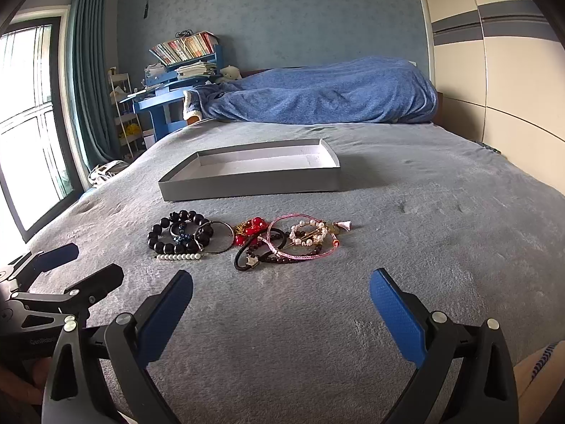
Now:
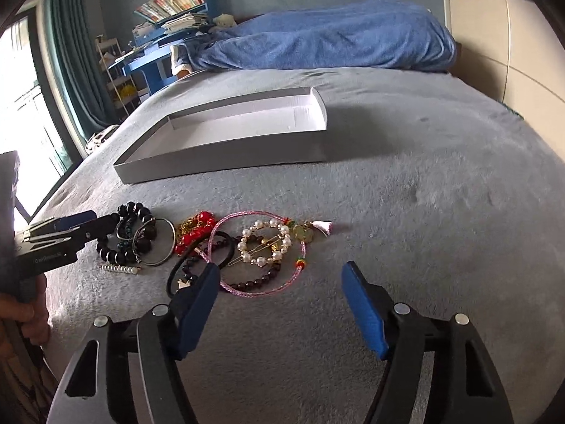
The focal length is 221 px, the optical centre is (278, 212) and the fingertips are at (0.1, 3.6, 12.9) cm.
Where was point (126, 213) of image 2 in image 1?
[178, 218]
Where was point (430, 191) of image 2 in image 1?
[413, 206]
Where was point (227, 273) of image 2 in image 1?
[284, 252]
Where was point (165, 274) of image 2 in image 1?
[230, 257]
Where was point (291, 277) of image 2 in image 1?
[330, 251]
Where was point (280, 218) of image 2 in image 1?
[316, 219]
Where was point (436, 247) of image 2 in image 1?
[421, 234]
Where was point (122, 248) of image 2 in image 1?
[182, 241]
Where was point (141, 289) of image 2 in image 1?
[207, 268]
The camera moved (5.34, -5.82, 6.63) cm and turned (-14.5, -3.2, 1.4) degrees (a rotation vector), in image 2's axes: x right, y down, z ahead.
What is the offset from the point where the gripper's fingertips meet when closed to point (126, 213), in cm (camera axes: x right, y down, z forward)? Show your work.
Match in image 1: (178, 218)
Lens distortion: too large to triangulate
Estimated depth ≈ 20.7 cm
Right of the camera ≈ -17.2 cm
Down from the camera ≈ 0.1 cm
Offset = (right, down, depth) − fingertips = (-17.2, 0.1, 20.7) − (0.1, 3.6, 12.9) = (-17.3, -3.5, 7.8) cm
Between the fingers? no
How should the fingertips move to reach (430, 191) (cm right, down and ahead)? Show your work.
Match in image 1: (413, 206)
Lens distortion: large, but it mostly cancels out here
Corrected for the turn = (413, 206) rotated by (14.5, 3.2, -1.4) degrees = (436, 143)
Shift in y = 143 − 191 = -48 px
Pixels from centre = 143 − 212 = -69 px
Depth = (focal length × move down − pixels from centre × move ahead) / shift = (221 × (-5.82) − (-69) × 6.63) / (-48) = (-1286.22 − (-457.47)) / (-48) = -828.75 / (-48) = 17.3 cm
Right of the camera ≈ 14.3 cm
Down from the camera ≈ -2.0 cm
Offset = (right, down, depth) − fingertips = (14.3, -2.0, 17.3) − (0.1, 3.6, 12.9) = (14.2, -5.6, 4.4) cm
Between the fingers? no
